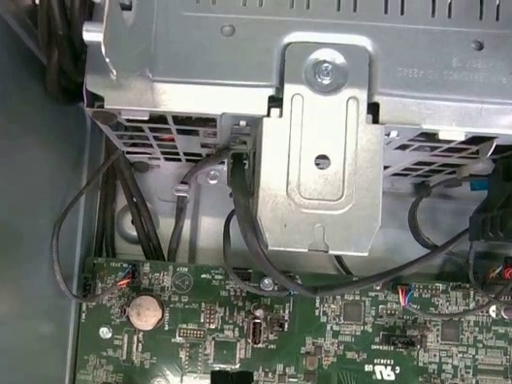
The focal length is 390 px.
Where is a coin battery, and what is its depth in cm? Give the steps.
Pixel: (145, 310)
Edge pixels: (132, 324), (159, 298)
Span in the image = sqrt((159 - 132)^2 + (324 - 298)^2) = 37 px
Physical span: about 2.2 cm
Distance from the camera = focal length * physical span / span in the image = 390 * 2.2 / 37 = 23.2 cm
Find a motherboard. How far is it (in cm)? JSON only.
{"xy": [336, 331], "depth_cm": 22.7}
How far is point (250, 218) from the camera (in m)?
0.161
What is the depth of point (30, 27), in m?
0.150
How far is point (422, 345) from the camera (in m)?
0.224
